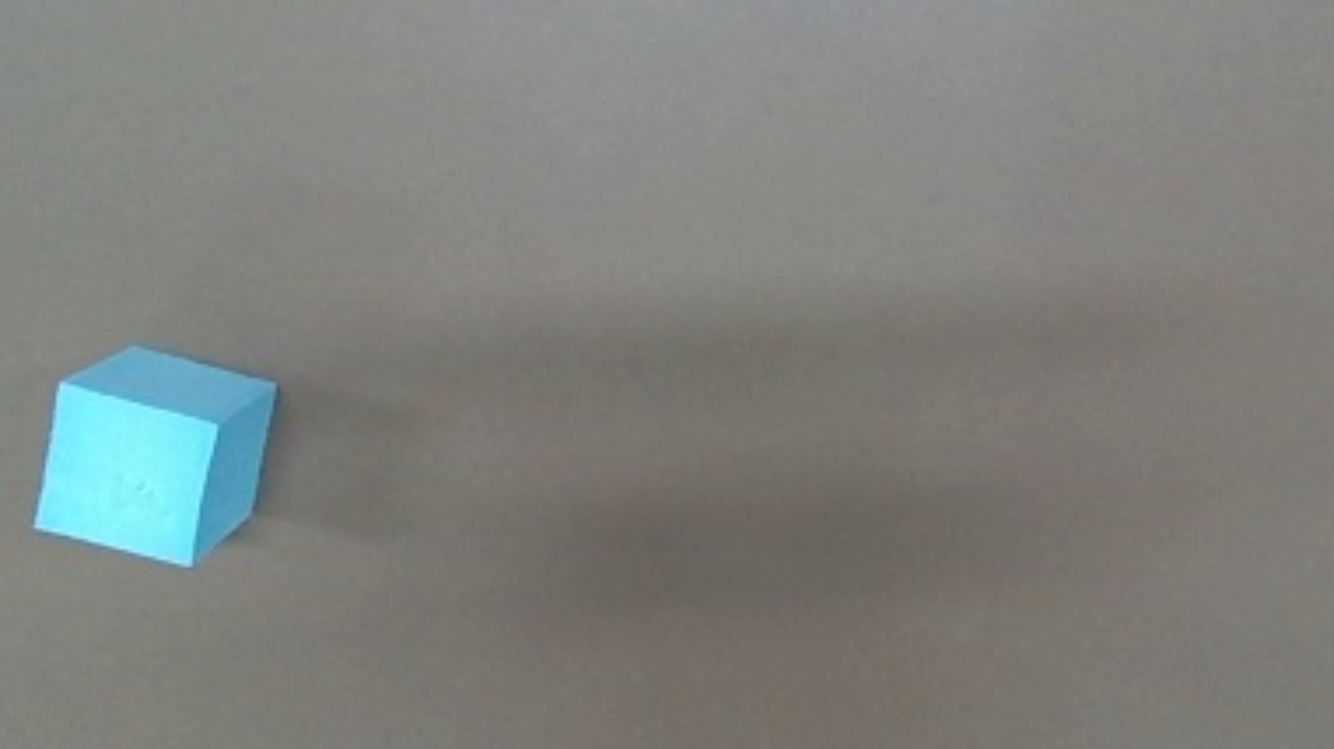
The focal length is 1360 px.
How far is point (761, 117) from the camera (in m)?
0.54
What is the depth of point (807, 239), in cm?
54.7
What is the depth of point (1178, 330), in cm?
55.4
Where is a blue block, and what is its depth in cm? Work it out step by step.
Position in the image: (159, 435)
Edge pixels: (55, 430), (256, 480)
Size in the image = √((256 − 55)² + (480 − 430)²) = 207 px
Real size ≈ 7.8 cm
Distance from the camera = focal length × real size ÷ size in the image = 1360 × 7.8 ÷ 207 = 51.2 cm
